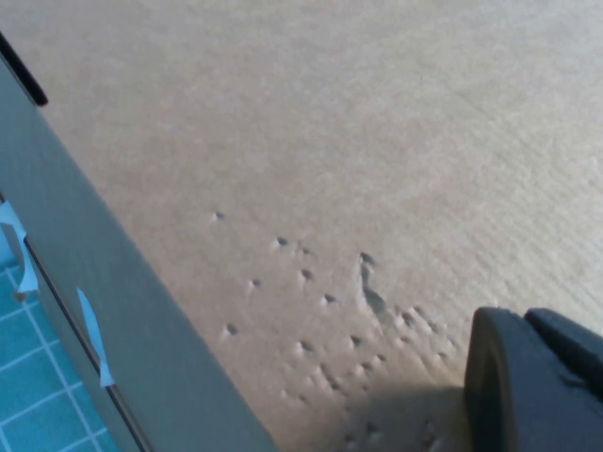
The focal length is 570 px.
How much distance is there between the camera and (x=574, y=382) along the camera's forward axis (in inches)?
3.43

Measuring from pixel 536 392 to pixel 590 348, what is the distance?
1.8cm

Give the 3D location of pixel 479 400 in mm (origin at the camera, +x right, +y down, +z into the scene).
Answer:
(34, 31, 108)

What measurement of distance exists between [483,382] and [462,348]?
0.70 inches

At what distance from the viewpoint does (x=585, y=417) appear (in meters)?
0.077

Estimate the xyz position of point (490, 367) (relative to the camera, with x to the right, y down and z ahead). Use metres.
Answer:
(0.034, 0.023, 0.099)

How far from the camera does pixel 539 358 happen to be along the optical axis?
0.094 meters

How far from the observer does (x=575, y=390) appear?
8.5 centimetres

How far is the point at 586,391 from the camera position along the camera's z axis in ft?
0.278

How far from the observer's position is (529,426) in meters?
0.075

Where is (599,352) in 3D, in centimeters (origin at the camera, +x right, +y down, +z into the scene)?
(5.0, 2.0, 9.4)

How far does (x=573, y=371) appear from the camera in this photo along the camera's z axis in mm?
91

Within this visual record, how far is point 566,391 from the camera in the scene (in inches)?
3.32

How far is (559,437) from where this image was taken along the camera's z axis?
7.2cm
